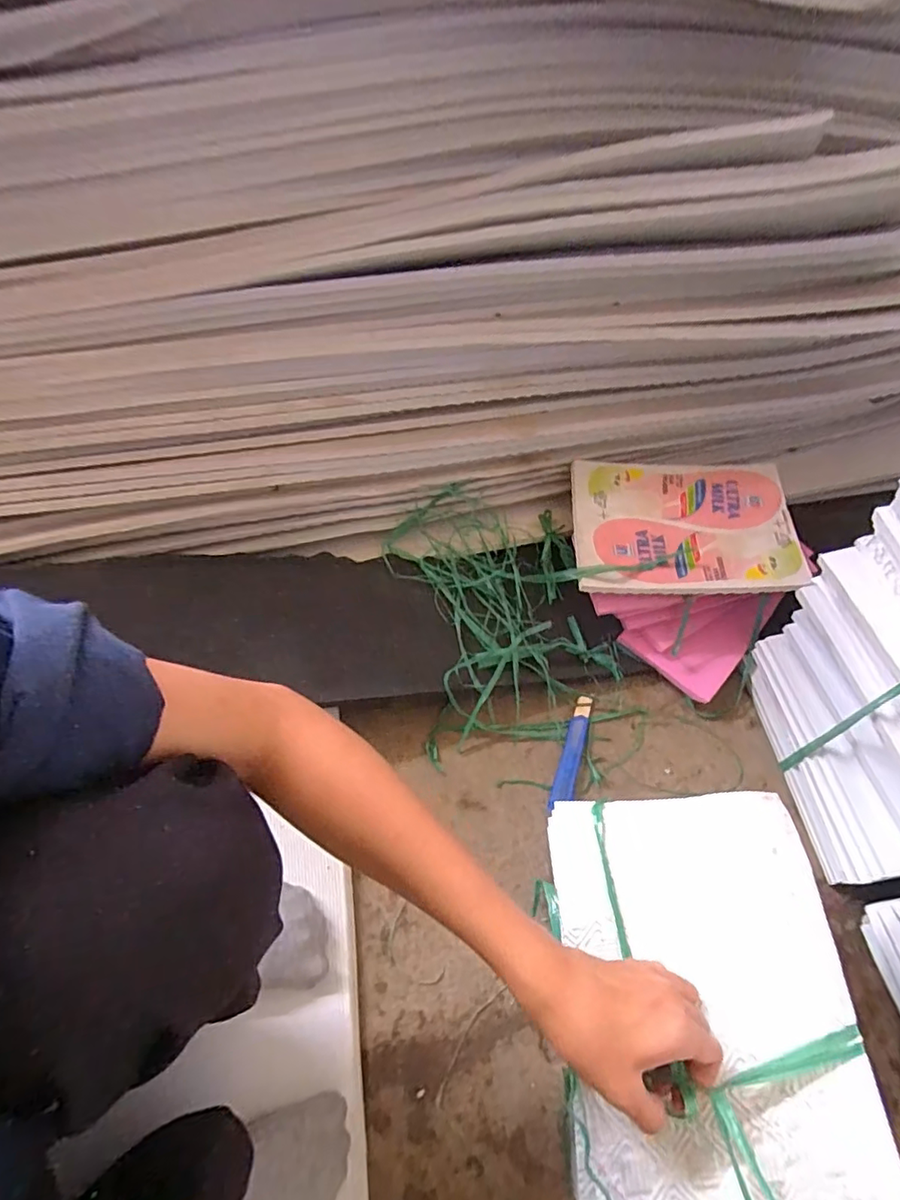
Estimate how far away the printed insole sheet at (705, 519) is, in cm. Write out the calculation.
Edge pixels: (572, 528), (797, 533)
True size ≈ 28.4 cm
Apparent size = √((797 − 572)² + (533 − 528)²) = 225 px
Focal length ≈ 560 px
Depth = focal length × true size / apparent size = 560 × 28.4 / 225 = 70.7 cm
